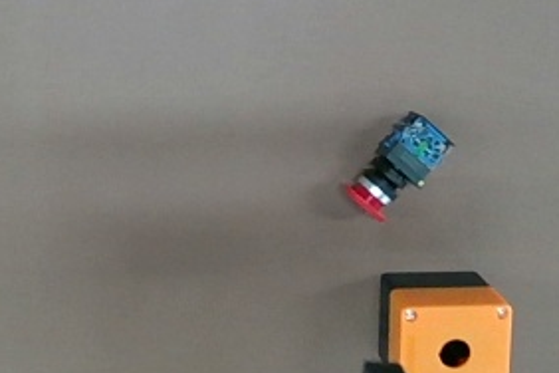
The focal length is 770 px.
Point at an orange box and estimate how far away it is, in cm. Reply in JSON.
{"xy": [447, 322], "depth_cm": 53.3}
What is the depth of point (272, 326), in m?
0.593
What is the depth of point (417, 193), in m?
0.575
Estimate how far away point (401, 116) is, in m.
0.566
